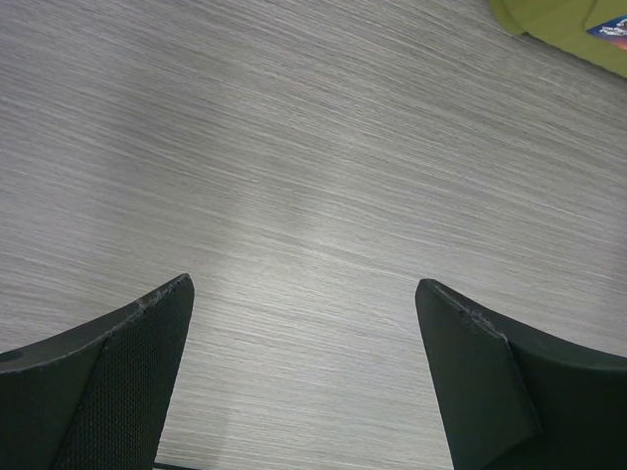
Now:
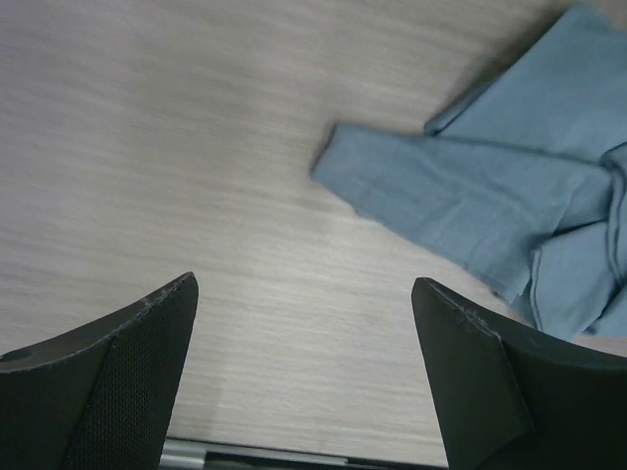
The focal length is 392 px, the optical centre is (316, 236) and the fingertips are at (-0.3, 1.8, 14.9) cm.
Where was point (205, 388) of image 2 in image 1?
[216, 418]
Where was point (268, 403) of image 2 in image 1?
[277, 437]
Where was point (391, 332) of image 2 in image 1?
[393, 371]
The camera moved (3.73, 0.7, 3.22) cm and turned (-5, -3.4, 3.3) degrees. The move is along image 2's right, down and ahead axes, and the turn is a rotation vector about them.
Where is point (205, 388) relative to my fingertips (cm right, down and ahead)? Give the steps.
In image 1: (216, 418)
Lens distortion: small
Without the rotation = (216, 418) rotated by (5, 3.4, -3.3) degrees = (253, 381)
Shift in x = 253 − 205 = 48 px
Pixels from centre = 253 − 316 = -63 px
Depth = (focal length × move right − pixels from centre × move ahead) ÷ shift = (392 × 3.73 − (-63) × 3.22) ÷ 48 = (1462.16 − (-202.86)) ÷ 48 = 1665.02 ÷ 48 = 34.7 cm
Right of the camera ≈ -10.0 cm
Down from the camera ≈ 13.5 cm
From the fingertips = (right, down, depth) − fingertips = (-10.0, 13.5, 34.7) − (-0.3, 1.8, 14.9) = (-9.7, 11.7, 19.8) cm
Is that point where the fingertips would close? no
